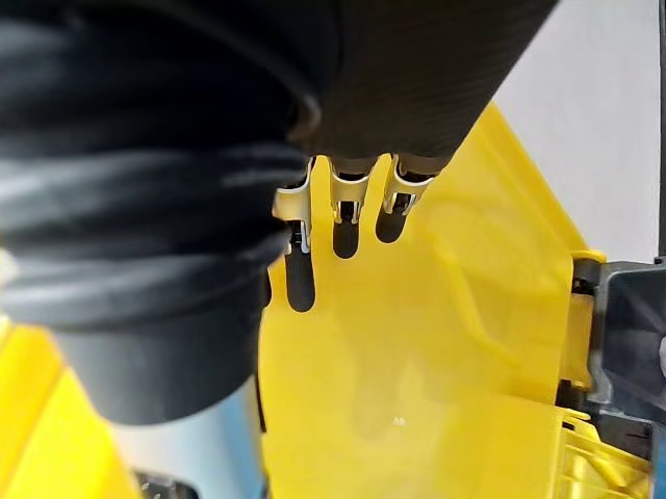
Quick sanity check: the spot at 247,318 more than 2 inches out from the camera? Return a boolean.
True
For this image, determine the depth of the spot at 336,180. Use inches.
About 5.0 inches.
Estimate how far from the lens the spot at 469,98 is. Use inches.
About 2.7 inches.
What depth would a depth sensor at the camera report for the spot at 652,415? Use inches.
About 8.3 inches.
Relative to the camera, is the spot at 338,174 farther off than the spot at 631,418? Return a boolean.
False
